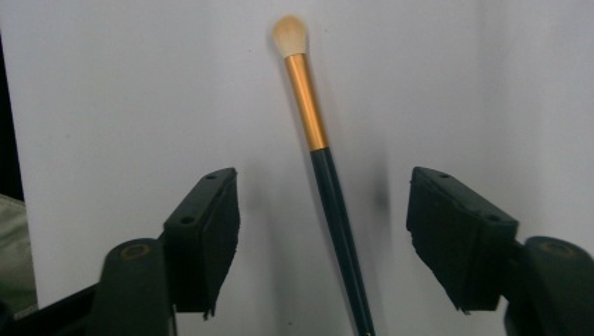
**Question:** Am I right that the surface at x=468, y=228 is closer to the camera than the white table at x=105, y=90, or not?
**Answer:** Yes

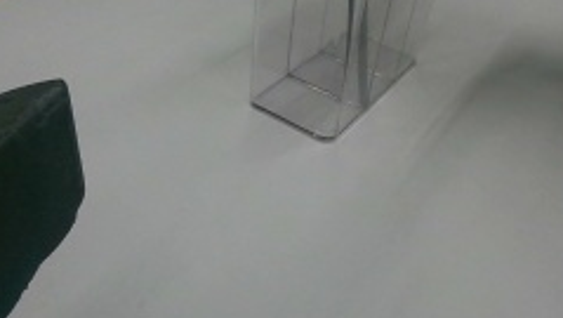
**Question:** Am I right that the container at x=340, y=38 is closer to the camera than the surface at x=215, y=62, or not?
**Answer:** Yes

